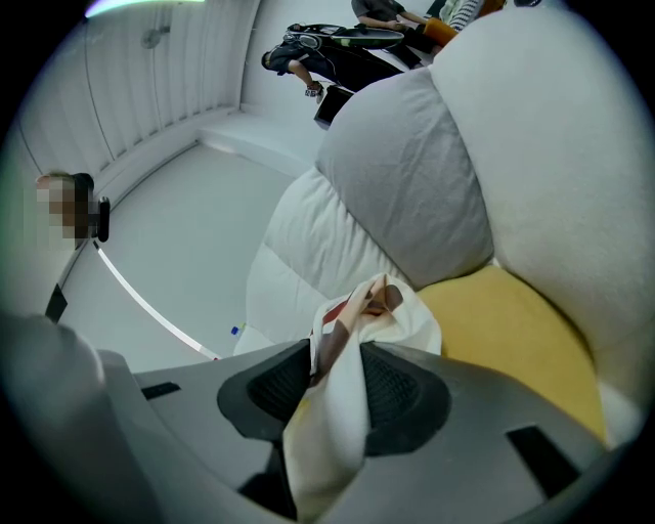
The surface at (437, 202) and the surface at (352, 211): which one is nearer to the camera? -> The surface at (437, 202) sits closer.
The surface at (345, 167) — depth? -> Around 22.2 centimeters.
How far does the surface at (225, 263) lie from the point of view of this shot? -> The surface at (225, 263) sits about 111.7 centimeters away.
What distance separates the surface at (200, 335) from the camera? -> Around 83.8 centimeters.
Does the surface at (448, 143) fall at a range of less than 7.5 centimeters from the camera? -> No
